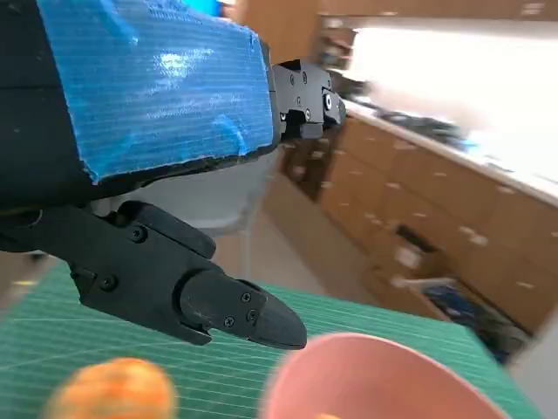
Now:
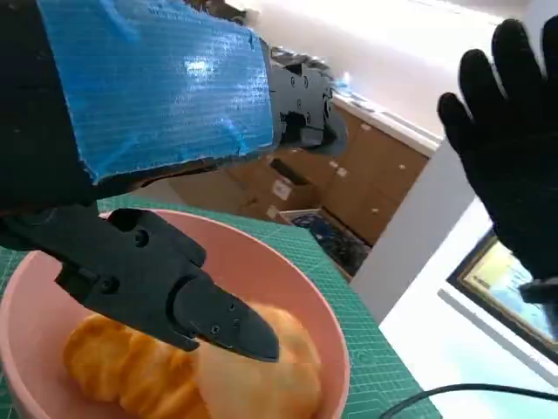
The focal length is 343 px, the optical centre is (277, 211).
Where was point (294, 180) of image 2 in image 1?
[424, 248]
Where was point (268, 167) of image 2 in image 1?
[392, 233]
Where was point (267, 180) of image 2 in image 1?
[390, 246]
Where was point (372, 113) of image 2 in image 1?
[511, 173]
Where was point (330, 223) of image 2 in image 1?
[467, 297]
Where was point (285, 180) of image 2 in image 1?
[413, 247]
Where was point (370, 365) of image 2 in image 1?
out of view
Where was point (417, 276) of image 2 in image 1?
out of view
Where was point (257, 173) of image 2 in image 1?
[381, 238]
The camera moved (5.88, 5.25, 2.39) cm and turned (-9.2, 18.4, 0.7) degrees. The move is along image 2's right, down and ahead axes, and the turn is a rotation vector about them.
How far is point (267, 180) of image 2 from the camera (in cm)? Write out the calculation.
Match in image 1: (390, 246)
Lens distortion: small
Without the rotation = (390, 246) rotated by (9.2, -18.4, -0.7) degrees = (276, 189)
Disparity in x = 276 - 267 = 9 px, too small to triangulate
Depth by eye ≈ 191.1 cm
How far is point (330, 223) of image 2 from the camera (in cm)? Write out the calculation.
Match in image 1: (467, 297)
Lens distortion: small
Without the rotation = (467, 297) rotated by (9.2, -18.4, -0.7) degrees = (339, 232)
Disparity in x = 339 - 330 = 9 px, too small to triangulate
Depth by eye ≈ 177.9 cm
